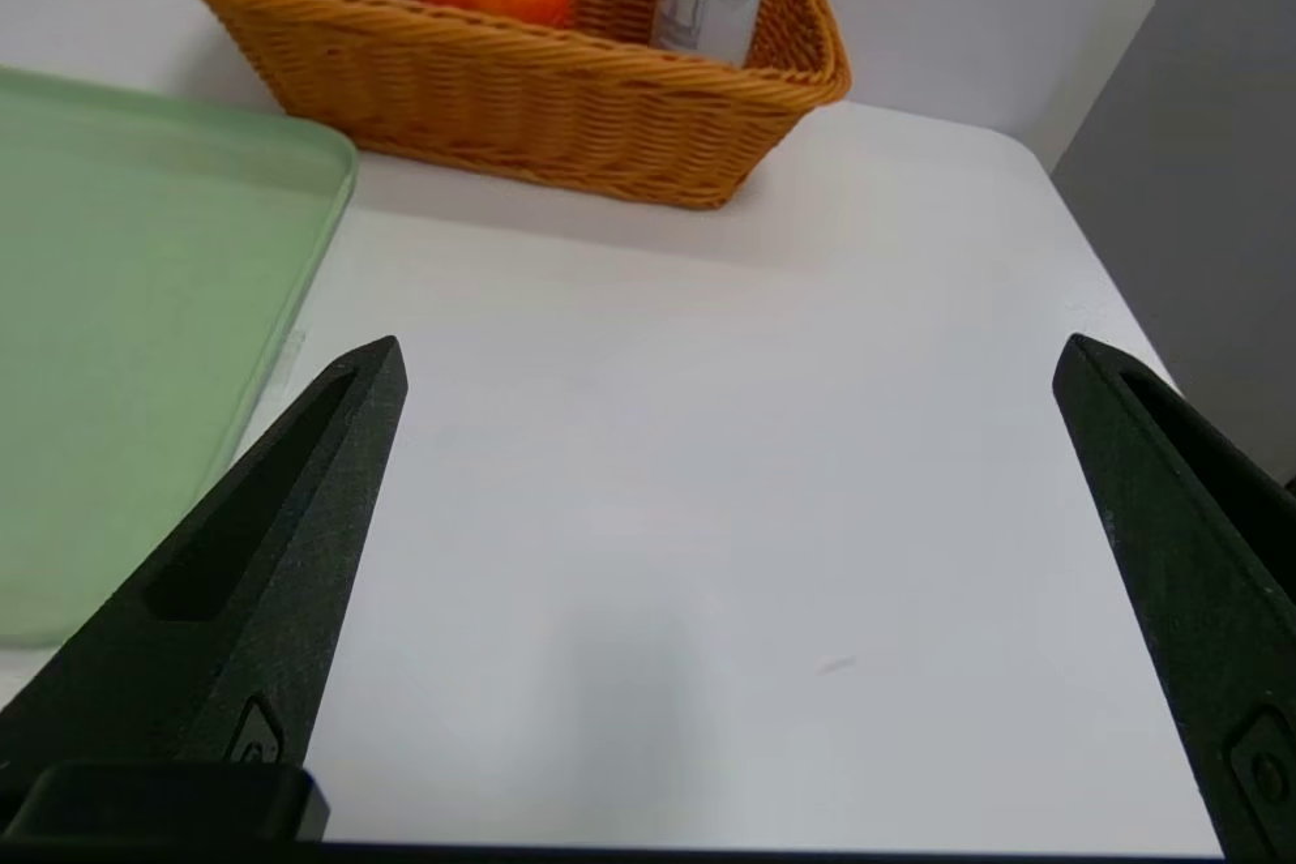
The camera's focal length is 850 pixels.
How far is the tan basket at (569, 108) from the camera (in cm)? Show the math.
Physical span: about 26.2 cm
Opposite edges: (210, 7), (847, 87)
Span in the image = sqrt((847 - 210)^2 + (87 - 7)^2) = 642 px
Depth = focal length * physical span / span in the image = 850 * 26.2 / 642 = 34.7 cm
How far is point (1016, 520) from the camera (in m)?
0.328
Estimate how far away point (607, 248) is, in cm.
39.6
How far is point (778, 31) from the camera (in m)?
0.463
